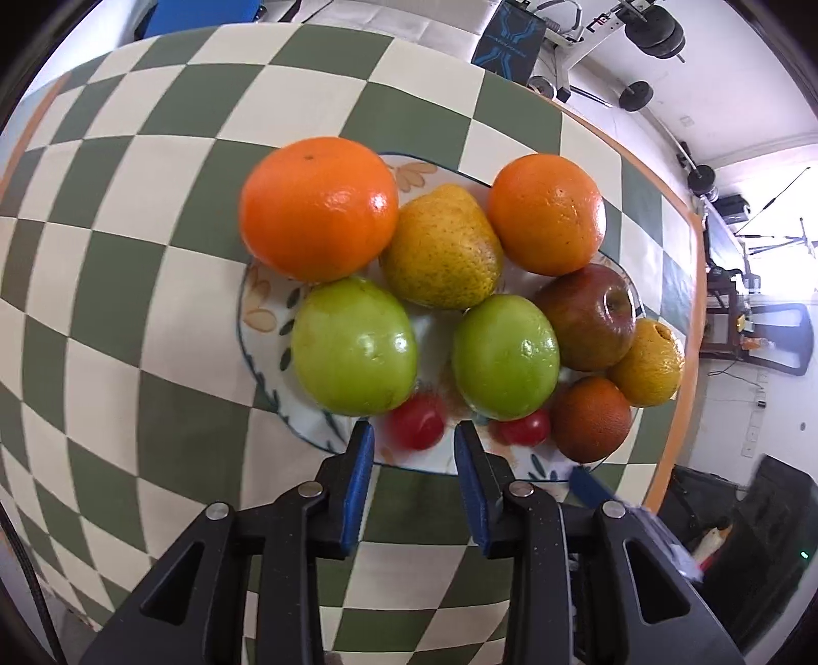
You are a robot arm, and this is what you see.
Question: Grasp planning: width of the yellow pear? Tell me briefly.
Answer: Maybe 52 mm.

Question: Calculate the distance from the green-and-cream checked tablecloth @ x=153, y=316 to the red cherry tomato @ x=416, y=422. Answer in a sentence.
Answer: That's roughly 161 mm.

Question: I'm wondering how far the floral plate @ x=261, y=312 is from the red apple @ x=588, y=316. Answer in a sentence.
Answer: I get 158 mm.

